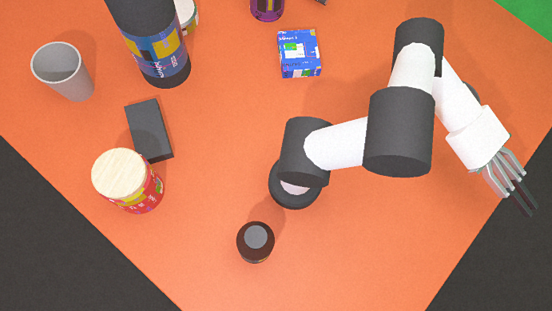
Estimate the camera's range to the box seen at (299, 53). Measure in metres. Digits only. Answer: 0.726
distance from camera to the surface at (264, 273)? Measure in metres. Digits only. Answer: 0.627
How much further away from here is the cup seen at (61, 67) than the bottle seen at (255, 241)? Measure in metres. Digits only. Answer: 0.168
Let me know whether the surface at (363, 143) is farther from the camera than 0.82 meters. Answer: No.
